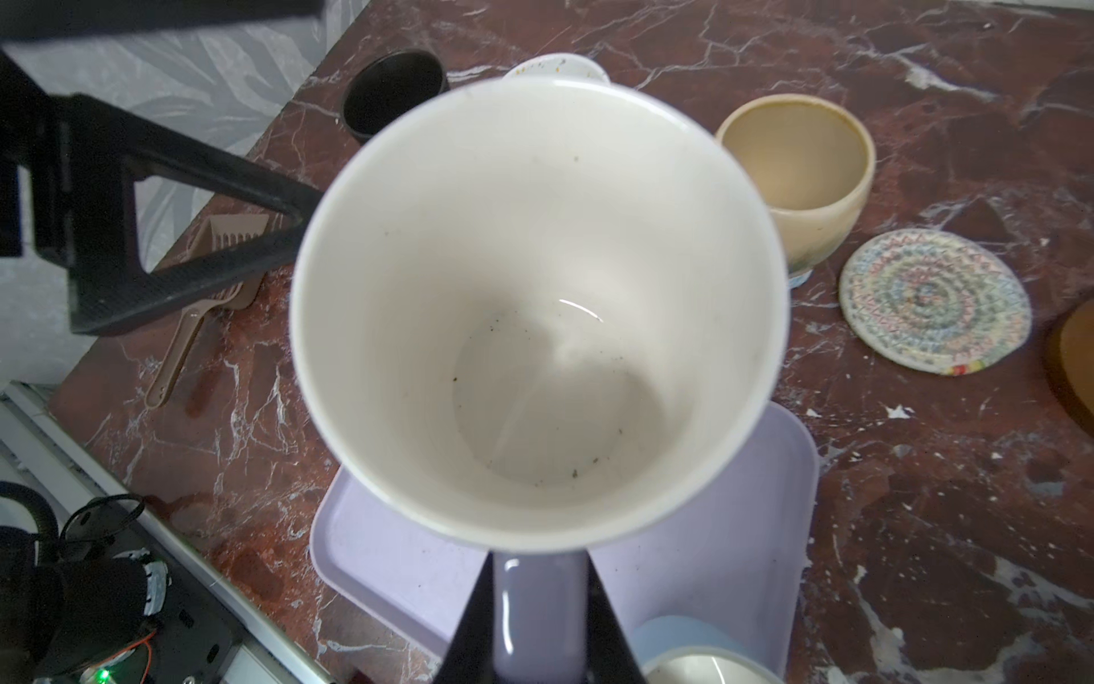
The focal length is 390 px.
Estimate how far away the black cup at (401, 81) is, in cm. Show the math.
Real size ~ 8.9 cm
Edge pixels: (342, 119), (437, 58)
Size in the image = sqrt((437 - 342)**2 + (119 - 58)**2) = 113 px
Depth = focal length * real size / size in the image = 390 * 8.9 / 113 = 30.7 cm
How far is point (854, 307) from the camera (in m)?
0.275
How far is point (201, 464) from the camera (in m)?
0.342
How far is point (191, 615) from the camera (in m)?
0.288
